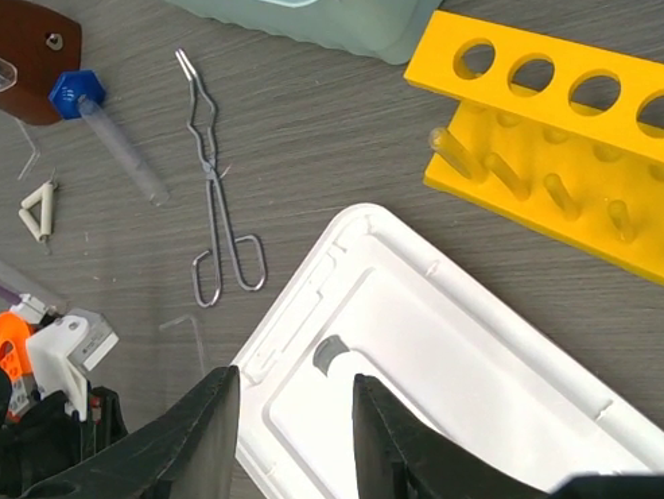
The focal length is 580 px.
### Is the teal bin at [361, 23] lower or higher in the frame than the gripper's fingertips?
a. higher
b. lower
a

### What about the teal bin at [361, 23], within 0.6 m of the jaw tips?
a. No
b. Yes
b

